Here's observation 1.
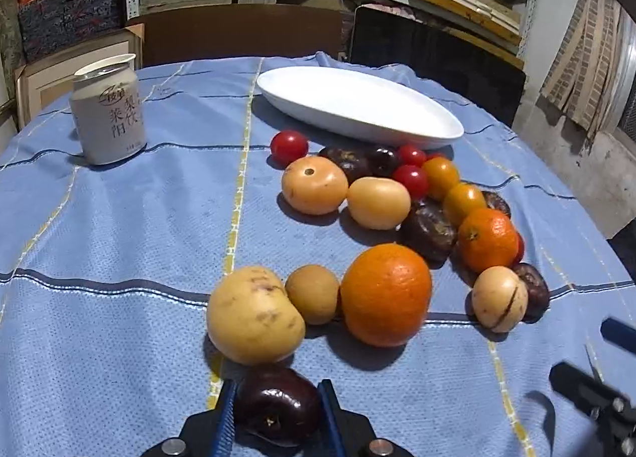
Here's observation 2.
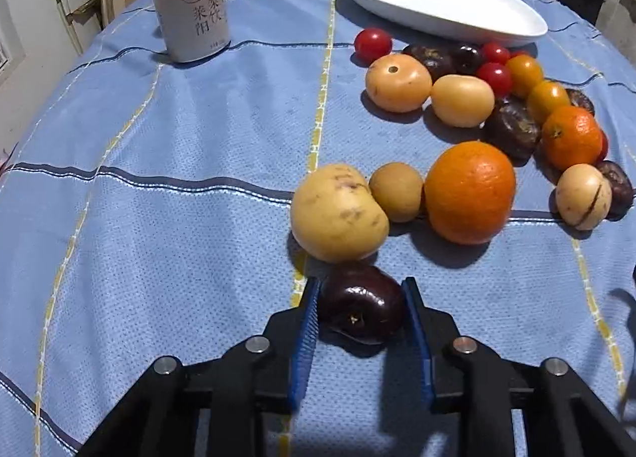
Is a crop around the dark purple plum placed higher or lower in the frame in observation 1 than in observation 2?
Lower.
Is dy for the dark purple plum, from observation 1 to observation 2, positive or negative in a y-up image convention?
Positive.
